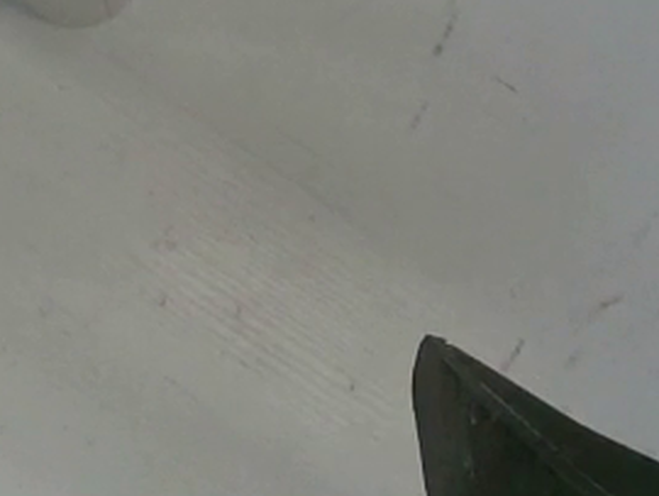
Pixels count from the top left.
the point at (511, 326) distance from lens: 16 in
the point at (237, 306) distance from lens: 15 in
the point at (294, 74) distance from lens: 16 in
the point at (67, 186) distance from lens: 15 in
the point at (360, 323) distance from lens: 15 in
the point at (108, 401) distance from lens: 15 in
